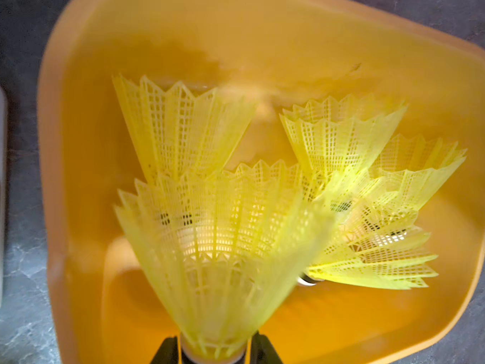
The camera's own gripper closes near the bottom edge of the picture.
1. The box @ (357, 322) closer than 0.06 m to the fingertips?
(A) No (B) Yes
A
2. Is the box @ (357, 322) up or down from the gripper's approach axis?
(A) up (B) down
B
